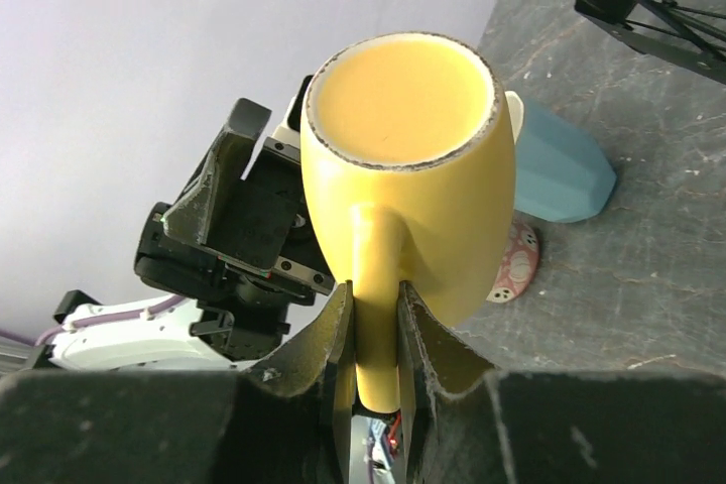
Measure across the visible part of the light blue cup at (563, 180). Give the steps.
Actual size: about 7.5 cm
Edge pixels: (556, 221), (573, 126)
Size in pixels = sqrt((573 - 556)^2 + (221 - 126)^2) = 97 px
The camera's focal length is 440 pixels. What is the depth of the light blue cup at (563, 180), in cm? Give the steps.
Depth = focal length * actual size / size in pixels = 440 * 7.5 / 97 = 34.0 cm
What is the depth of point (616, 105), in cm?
37.9
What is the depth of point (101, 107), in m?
0.654
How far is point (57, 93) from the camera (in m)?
0.636
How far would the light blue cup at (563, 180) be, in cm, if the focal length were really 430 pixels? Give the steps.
Depth = focal length * actual size / size in pixels = 430 * 7.5 / 97 = 33.2 cm
